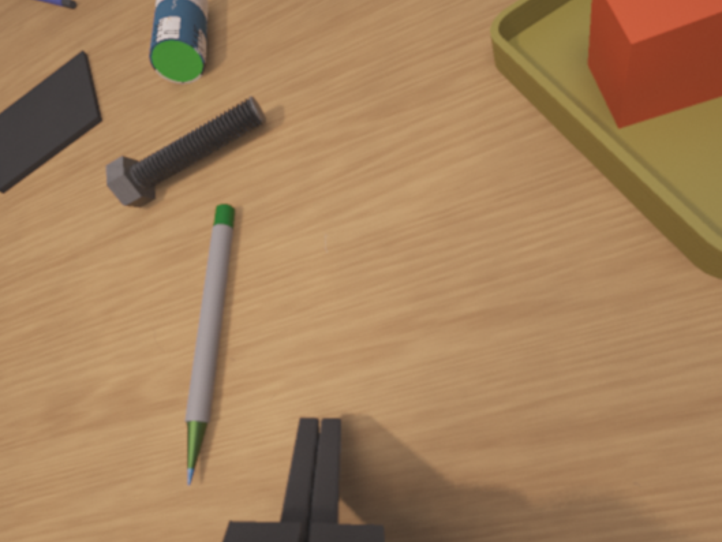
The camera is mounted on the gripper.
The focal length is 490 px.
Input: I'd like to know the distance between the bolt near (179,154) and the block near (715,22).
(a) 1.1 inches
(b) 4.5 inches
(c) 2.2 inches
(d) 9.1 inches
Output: d
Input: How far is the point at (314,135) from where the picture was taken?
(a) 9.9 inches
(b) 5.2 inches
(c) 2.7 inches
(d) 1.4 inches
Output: a
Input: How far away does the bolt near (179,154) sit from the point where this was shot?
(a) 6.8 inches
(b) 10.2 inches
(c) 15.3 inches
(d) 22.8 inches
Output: b
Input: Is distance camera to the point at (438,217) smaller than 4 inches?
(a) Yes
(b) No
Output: b
